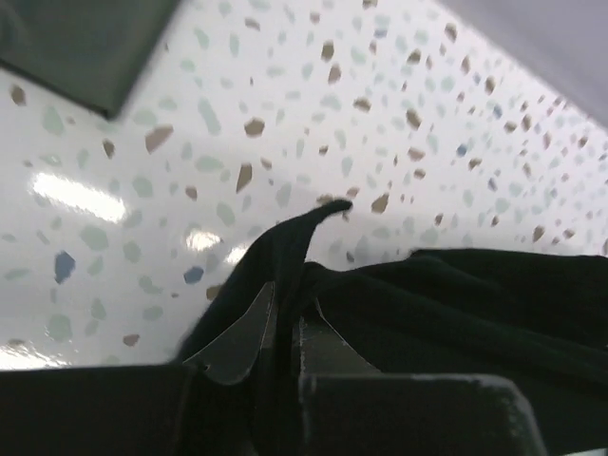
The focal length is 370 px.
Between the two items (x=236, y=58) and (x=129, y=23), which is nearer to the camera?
(x=129, y=23)

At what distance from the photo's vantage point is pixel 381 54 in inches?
15.00

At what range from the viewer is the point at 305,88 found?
343mm

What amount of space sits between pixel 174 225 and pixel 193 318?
7.4 cm

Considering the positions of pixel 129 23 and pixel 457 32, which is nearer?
pixel 129 23

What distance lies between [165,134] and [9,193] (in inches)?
4.43

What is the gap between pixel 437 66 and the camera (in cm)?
40.9

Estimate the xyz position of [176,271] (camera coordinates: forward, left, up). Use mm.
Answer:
(287, 104, -31)

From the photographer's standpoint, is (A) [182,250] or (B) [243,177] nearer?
(A) [182,250]

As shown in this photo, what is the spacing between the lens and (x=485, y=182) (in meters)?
0.422

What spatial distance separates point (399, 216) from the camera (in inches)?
14.63

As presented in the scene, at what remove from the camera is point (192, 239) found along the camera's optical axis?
0.293 metres

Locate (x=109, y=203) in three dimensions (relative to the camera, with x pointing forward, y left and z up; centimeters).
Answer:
(27.2, 14.9, 2.0)

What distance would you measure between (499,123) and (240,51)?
1.022 ft

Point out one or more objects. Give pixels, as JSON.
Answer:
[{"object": "black shirt", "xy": [456, 304]}]

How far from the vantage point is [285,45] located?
13.35 inches

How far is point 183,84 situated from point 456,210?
298mm

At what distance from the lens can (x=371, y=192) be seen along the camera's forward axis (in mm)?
362
